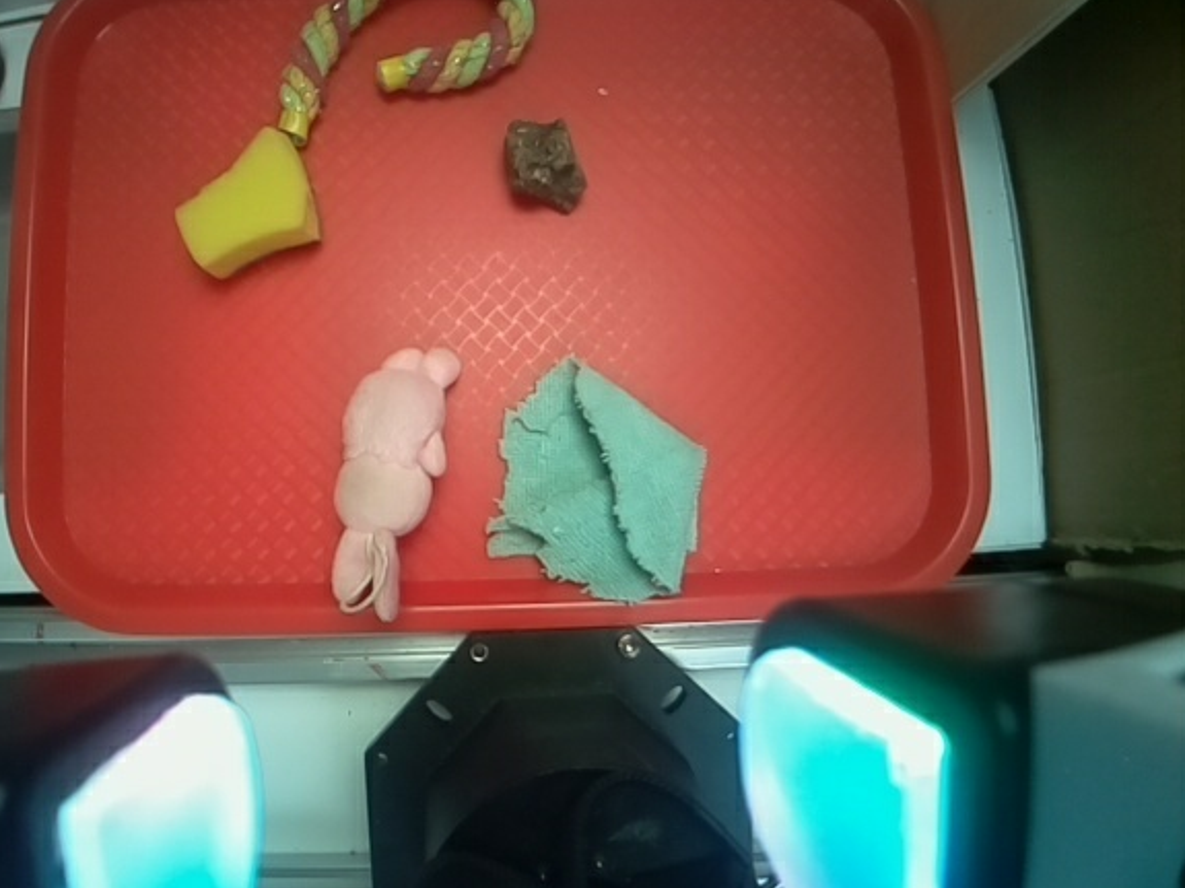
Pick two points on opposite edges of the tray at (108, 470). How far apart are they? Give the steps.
Actual size ~ 41.2 cm
Edges: (11, 294), (971, 294)
Size in the image = 971 - 11 = 960 px
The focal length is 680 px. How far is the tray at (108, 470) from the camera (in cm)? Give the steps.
Distance = focal length * actual size / size in the image = 680 * 41.2 / 960 = 29.2 cm
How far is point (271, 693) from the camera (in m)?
0.279
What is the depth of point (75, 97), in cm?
29.0
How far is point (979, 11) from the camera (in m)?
0.274
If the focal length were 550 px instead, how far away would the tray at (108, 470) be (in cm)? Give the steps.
Distance = focal length * actual size / size in the image = 550 * 41.2 / 960 = 23.6 cm
